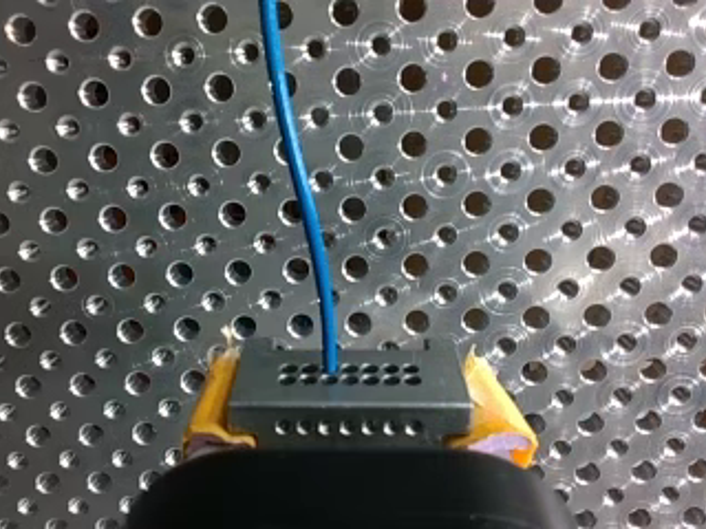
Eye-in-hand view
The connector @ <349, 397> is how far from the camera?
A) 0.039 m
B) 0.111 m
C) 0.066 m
B) 0.111 m
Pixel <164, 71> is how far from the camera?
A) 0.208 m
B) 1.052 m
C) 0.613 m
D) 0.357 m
A) 0.208 m
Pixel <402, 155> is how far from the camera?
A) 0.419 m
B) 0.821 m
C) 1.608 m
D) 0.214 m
D) 0.214 m
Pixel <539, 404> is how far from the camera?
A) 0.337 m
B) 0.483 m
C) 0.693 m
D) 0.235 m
D) 0.235 m
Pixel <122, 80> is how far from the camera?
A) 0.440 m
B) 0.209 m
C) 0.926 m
B) 0.209 m
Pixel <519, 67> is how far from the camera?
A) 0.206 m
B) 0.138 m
A) 0.206 m
